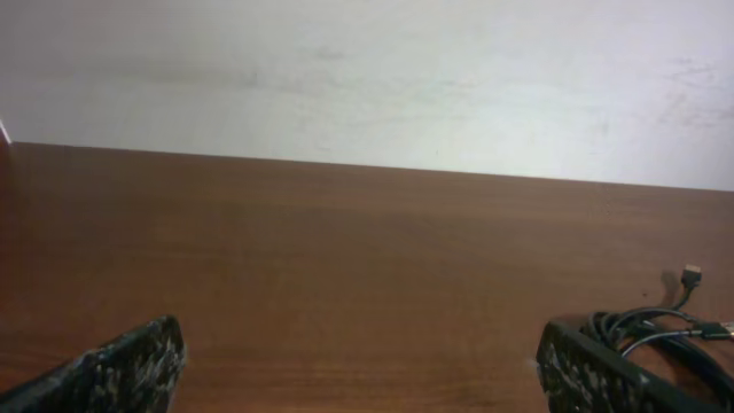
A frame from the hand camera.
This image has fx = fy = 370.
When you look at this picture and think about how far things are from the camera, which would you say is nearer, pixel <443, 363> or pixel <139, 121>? pixel <443, 363>
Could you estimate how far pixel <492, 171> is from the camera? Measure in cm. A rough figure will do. 64
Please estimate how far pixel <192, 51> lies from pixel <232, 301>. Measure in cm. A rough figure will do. 39
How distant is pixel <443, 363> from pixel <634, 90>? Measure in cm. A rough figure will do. 54
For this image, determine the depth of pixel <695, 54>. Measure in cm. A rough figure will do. 55
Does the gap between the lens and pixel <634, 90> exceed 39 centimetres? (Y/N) Y
